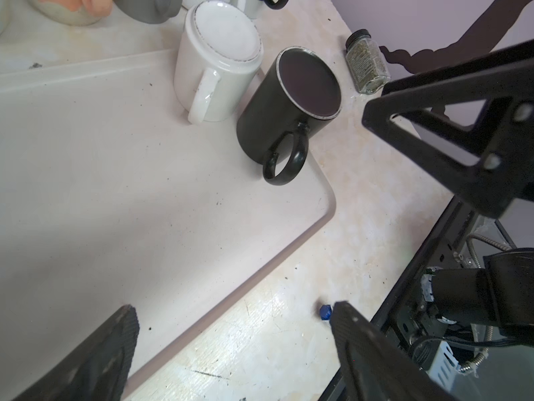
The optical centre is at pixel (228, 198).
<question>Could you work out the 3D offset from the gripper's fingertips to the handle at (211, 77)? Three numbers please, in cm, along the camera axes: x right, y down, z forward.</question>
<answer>(-2.0, -14.8, 11.1)</answer>
